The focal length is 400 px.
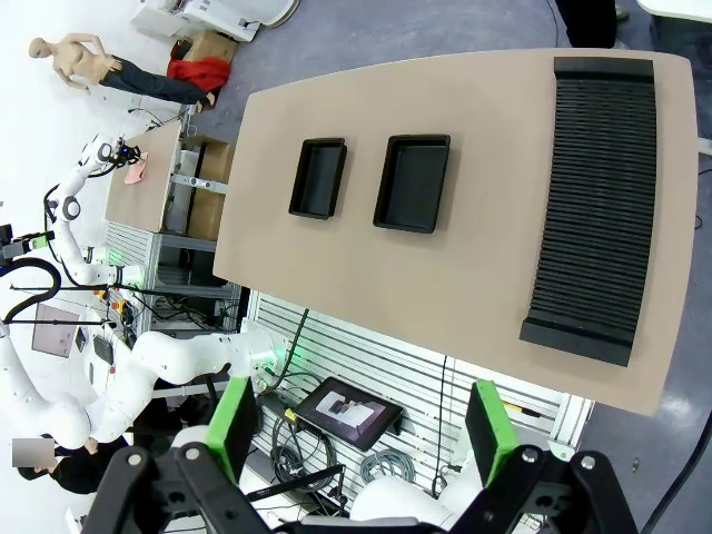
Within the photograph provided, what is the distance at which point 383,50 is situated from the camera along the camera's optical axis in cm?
194.1

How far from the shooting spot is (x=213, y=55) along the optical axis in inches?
109.47

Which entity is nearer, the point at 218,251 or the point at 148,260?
the point at 218,251

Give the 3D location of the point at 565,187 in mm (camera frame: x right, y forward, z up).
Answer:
(334, 560, 143)

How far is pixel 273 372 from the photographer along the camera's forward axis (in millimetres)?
1170

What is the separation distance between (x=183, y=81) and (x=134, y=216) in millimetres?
1497

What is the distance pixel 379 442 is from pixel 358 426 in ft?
0.369

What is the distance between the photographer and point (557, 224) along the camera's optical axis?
56.7cm

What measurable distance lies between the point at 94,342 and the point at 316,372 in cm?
215.6

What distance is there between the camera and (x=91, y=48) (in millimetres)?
2302

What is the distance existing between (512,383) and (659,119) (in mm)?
568

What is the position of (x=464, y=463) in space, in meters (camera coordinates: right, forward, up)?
(0.237, 0.779, -0.404)

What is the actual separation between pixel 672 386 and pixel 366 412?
1126mm

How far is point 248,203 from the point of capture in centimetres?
111.0

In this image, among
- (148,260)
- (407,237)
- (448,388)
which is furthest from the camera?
(148,260)

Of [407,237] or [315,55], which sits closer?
[407,237]

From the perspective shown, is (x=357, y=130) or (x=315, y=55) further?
(x=315, y=55)

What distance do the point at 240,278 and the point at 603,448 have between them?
1433 millimetres

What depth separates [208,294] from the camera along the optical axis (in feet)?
7.350

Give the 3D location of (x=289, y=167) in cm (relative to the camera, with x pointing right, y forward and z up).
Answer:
(-17.2, 100.8, 28.9)

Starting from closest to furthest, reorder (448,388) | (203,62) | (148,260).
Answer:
1. (448,388)
2. (148,260)
3. (203,62)

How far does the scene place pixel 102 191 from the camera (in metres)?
3.008

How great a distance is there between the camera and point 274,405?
1.140 metres
